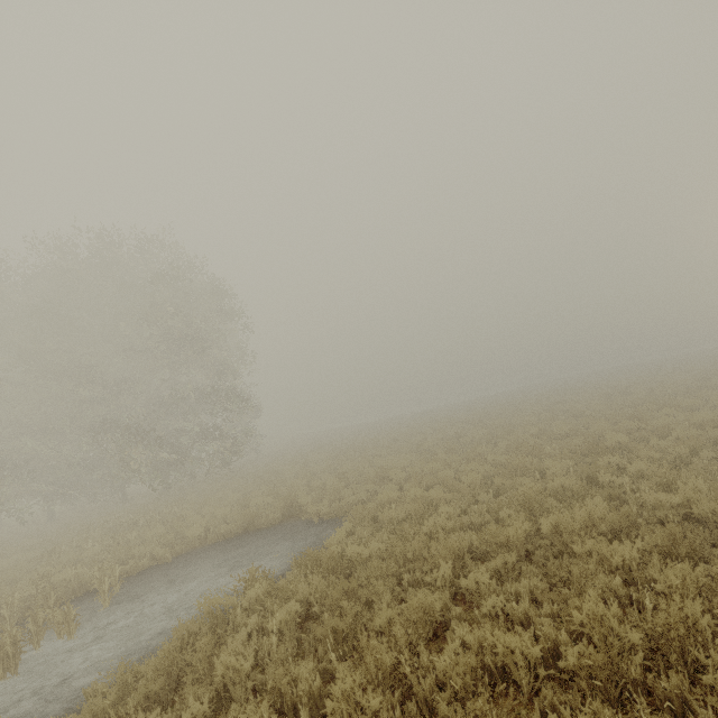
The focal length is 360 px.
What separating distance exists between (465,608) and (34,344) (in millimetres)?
23211

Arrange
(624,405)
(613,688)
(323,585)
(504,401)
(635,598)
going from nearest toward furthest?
(613,688) < (635,598) < (323,585) < (624,405) < (504,401)

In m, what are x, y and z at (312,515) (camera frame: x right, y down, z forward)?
(-1.47, 4.95, 11.34)

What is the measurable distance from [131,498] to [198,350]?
11.3 meters

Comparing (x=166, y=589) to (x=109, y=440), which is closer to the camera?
(x=166, y=589)

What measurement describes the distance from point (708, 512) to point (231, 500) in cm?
1597

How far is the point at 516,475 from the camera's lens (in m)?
10.4

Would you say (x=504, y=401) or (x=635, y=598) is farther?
(x=504, y=401)

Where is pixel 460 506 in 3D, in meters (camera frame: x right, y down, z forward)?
(2.53, 3.68, 8.95)

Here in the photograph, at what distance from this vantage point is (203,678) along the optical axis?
4652 mm

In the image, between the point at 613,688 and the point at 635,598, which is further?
the point at 635,598

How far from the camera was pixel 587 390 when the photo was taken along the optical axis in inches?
1104

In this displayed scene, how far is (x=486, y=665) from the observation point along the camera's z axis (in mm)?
4055

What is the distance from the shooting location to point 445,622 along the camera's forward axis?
17.0 feet

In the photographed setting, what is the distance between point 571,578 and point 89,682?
7.64 metres

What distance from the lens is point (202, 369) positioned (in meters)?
24.8

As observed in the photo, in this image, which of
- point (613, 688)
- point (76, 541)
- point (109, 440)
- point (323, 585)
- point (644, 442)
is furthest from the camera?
point (109, 440)

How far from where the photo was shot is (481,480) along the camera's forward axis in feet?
36.1

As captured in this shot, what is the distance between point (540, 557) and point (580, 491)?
2497 millimetres

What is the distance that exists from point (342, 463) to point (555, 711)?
635 inches

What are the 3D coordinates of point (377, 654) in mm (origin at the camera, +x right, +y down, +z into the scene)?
(212, 3384, 4109)

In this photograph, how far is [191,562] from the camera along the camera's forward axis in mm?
10336
